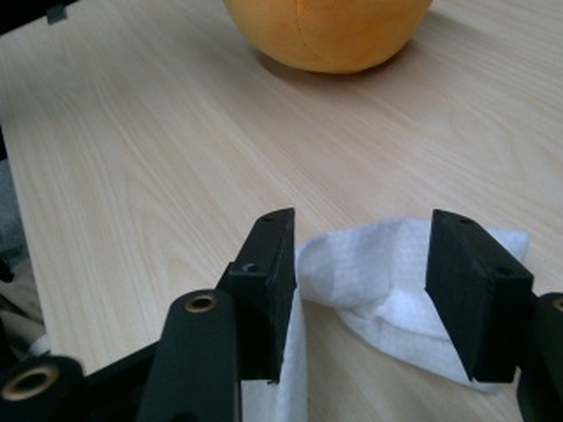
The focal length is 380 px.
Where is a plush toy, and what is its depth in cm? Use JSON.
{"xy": [324, 36], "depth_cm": 21.1}
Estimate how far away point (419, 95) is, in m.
0.24
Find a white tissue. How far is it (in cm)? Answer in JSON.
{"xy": [363, 261], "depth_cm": 14.5}
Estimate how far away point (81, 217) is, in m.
0.23
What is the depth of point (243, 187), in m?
0.22
